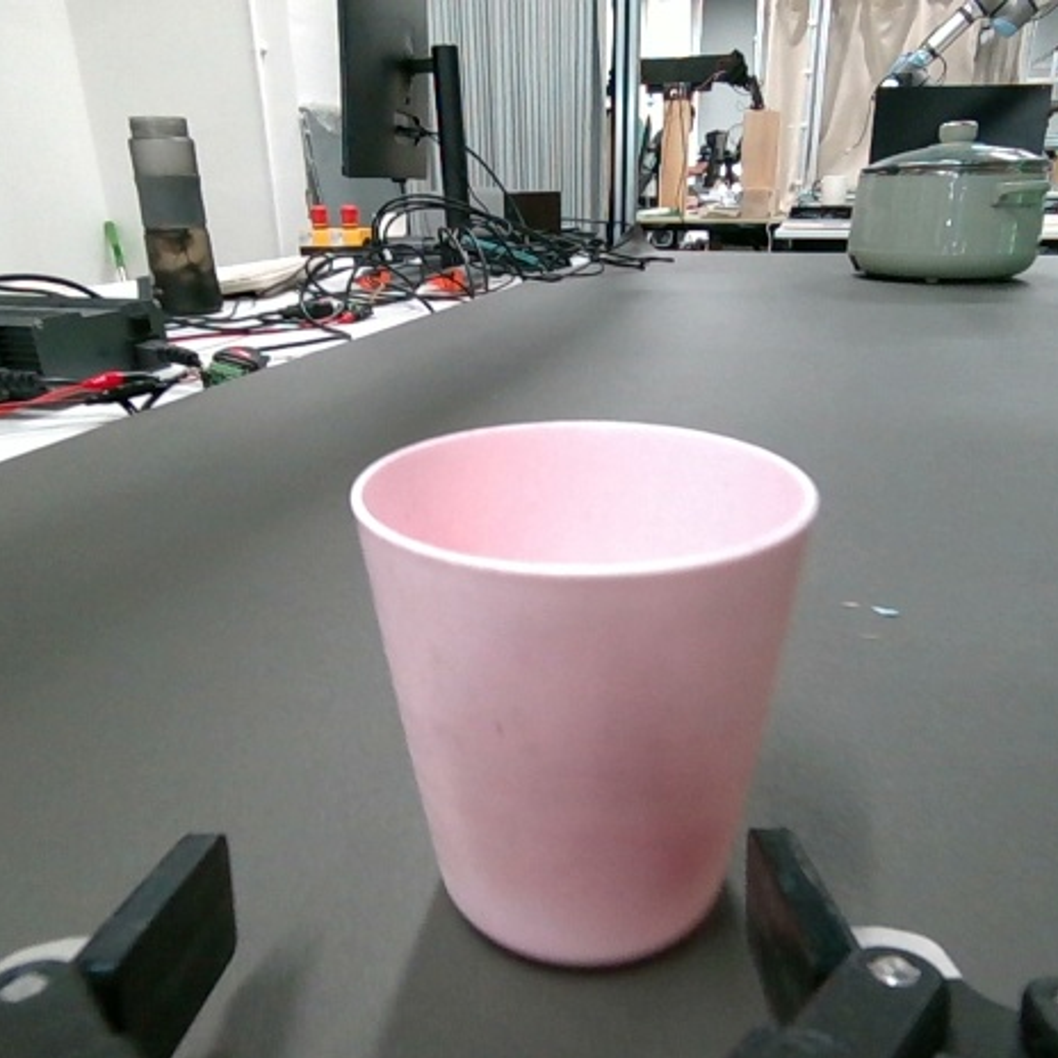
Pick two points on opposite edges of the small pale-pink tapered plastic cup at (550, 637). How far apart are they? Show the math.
True size ~ 9.8 cm
Opposite edges: (480, 931), (603, 421)
Apparent size = sqrt((603 - 480)**2 + (931 - 421)**2) = 525 px
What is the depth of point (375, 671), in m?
0.25
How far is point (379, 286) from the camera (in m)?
1.22
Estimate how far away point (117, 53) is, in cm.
253.9
